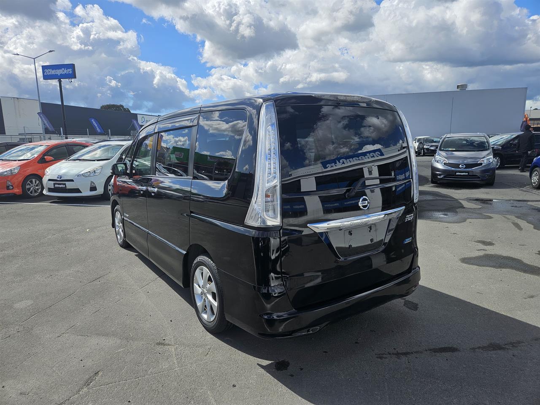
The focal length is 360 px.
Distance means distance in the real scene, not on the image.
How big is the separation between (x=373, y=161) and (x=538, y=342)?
2.09m

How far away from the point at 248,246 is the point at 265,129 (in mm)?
825

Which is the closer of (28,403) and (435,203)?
(28,403)

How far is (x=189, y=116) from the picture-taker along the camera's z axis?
3527 millimetres

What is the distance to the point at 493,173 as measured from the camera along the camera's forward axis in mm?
10891

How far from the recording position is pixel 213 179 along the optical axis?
9.57 feet

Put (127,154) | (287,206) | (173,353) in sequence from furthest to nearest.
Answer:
1. (127,154)
2. (173,353)
3. (287,206)

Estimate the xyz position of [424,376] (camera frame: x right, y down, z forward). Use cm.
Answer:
(113, 127, 262)

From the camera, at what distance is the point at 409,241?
3.16m

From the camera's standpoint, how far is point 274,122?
2516 mm

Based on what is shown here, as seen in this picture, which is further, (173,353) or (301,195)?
(173,353)

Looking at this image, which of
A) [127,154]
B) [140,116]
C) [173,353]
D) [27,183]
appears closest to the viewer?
[173,353]

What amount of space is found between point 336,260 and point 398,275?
83 centimetres

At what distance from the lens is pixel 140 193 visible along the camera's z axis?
14.3 feet

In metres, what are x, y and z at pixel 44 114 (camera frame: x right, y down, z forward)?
(-34.49, -13.54, 54.84)

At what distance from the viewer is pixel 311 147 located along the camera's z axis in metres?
2.56

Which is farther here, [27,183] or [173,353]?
[27,183]

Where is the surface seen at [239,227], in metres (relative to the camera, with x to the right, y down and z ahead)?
(-0.22, 0.18, 2.57)

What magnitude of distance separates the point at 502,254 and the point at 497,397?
3.44 metres

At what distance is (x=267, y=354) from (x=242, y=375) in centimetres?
32

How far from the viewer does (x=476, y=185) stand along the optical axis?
11648 mm

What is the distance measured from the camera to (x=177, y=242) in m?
3.53

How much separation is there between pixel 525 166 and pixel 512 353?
49.0 feet
